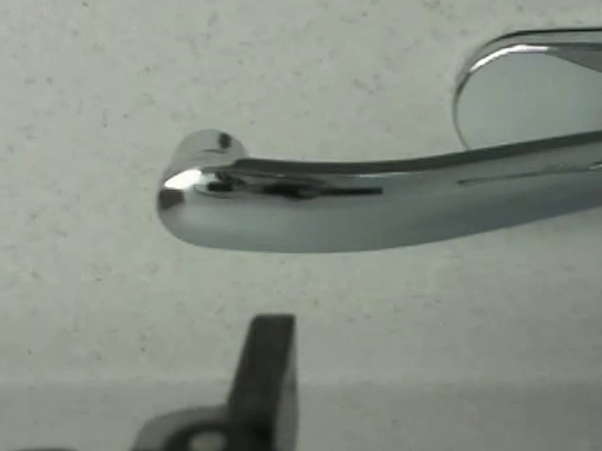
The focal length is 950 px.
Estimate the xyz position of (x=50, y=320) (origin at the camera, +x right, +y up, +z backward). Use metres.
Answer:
(-0.118, -0.045, -0.462)

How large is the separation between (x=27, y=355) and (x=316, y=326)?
0.471 ft

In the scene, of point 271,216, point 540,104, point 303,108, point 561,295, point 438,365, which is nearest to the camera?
point 271,216

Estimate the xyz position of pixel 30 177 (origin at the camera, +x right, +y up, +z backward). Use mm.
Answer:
(-116, 21, -421)

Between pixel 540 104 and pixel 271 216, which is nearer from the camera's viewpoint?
pixel 271 216

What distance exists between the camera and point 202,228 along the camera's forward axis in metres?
0.262

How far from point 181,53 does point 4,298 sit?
15.7 centimetres

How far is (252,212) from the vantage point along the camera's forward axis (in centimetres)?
26.2

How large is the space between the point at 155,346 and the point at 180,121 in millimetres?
121

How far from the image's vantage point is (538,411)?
425 mm

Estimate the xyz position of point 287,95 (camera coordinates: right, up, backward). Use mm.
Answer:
(-5, 52, -384)

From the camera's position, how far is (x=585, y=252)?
1.318 ft

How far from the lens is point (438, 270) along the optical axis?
1.368ft

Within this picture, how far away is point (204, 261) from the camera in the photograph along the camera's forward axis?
43.2 cm

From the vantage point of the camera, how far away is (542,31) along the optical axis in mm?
355

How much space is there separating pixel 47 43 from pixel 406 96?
0.144m

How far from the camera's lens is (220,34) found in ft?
1.231

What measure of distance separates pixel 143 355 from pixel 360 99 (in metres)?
0.172

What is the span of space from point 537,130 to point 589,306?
0.095 m

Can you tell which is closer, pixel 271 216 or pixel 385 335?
pixel 271 216

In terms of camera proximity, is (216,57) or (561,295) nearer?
(216,57)

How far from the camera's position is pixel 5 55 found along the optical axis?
15.45 inches

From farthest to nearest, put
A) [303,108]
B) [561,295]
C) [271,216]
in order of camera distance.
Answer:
[561,295] → [303,108] → [271,216]
